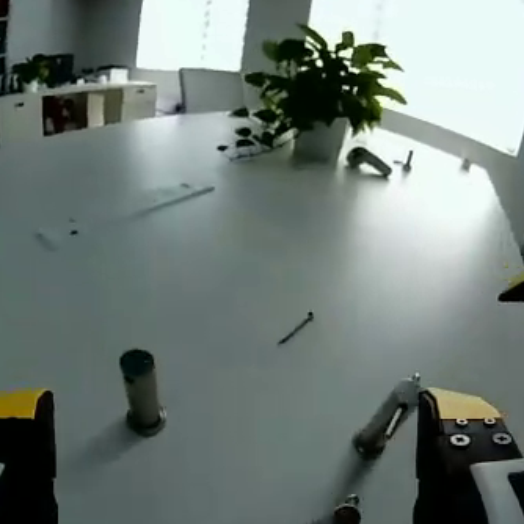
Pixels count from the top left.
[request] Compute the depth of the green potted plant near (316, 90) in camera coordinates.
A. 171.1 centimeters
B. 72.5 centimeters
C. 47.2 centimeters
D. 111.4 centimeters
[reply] B.
